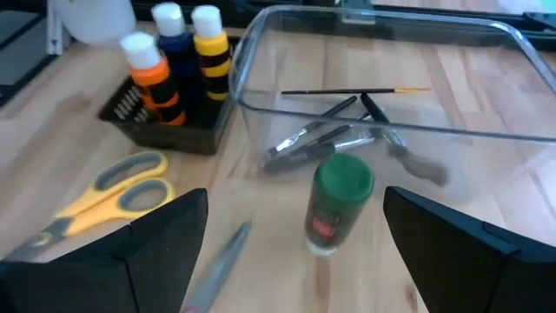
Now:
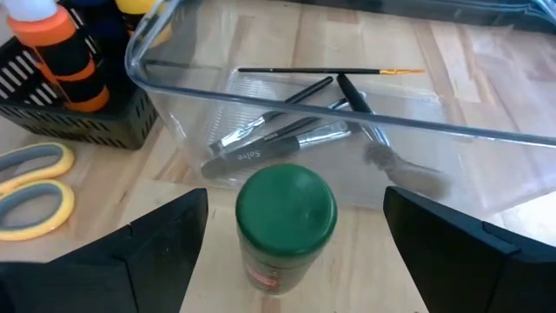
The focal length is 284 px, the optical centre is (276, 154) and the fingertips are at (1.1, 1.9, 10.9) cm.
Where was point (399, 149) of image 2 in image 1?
[412, 148]
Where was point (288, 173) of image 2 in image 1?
[346, 159]
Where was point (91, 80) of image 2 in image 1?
[176, 106]
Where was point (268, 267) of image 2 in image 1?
[334, 214]
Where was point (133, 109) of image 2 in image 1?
[215, 126]
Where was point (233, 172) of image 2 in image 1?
[286, 170]
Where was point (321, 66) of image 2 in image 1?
[346, 87]
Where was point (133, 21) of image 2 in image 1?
[206, 60]
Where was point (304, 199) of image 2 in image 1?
[356, 174]
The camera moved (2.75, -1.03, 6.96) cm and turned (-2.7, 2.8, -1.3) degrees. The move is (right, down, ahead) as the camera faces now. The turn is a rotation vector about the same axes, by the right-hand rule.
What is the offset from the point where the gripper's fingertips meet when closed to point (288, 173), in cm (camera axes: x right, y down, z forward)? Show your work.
Match in image 1: (346, 159)
Lens distortion: small
With the camera's turn undone = (346, 159) rotated by (2.7, -2.8, 1.3) degrees = (331, 147)
Disparity in x = 331 - 288 = 43 px
Pixels from centre = 331 - 276 = 55 px
Depth = (focal length * move right - pixels from centre * move ahead) / disparity = (284 * 2.75 - 55 * 6.96) / 43 = (781 - 382.8) / 43 = 398.2 / 43 = 9.3 cm
Right of the camera = (x - centre x) * depth / focal length = (288 - 276) * 9.3 / 284 = 0.4 cm
Down from the camera = (y - centre y) * depth / focal length = (173 - 154) * 9.3 / 284 = 0.6 cm
Offset = (right, down, depth) - fingertips = (0.4, 0.6, 9.3) - (1.1, 1.9, 10.9) = (-0.7, -1.3, -1.6) cm
If I closed now, would that point be between the fingertips? maybe
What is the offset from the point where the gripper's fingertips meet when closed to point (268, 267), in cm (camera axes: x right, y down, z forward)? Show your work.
Match in image 1: (334, 214)
Lens distortion: small
With the camera's turn undone = (334, 214) rotated by (2.7, -2.8, 1.3) degrees = (318, 201)
Disparity in y = 201 - 267 = -66 px
Pixels from centre = 201 - 154 = 47 px
Depth = (focal length * move down - pixels from centre * move ahead) / disparity = (284 * (-1.03) - 47 * 6.96) / (-66) = (-292.52 - 327.12) / (-66) = -619.64 / (-66) = 9.4 cm
Right of the camera = (x - centre x) * depth / focal length = (268 - 276) * 9.4 / 284 = -0.3 cm
Down from the camera = (y - centre y) * depth / focal length = (267 - 154) * 9.4 / 284 = 3.7 cm
Offset = (right, down, depth) - fingertips = (-0.3, 3.7, 9.4) - (1.1, 1.9, 10.9) = (-1.4, 1.8, -1.5) cm
If I closed now, would that point be between the fingertips? maybe
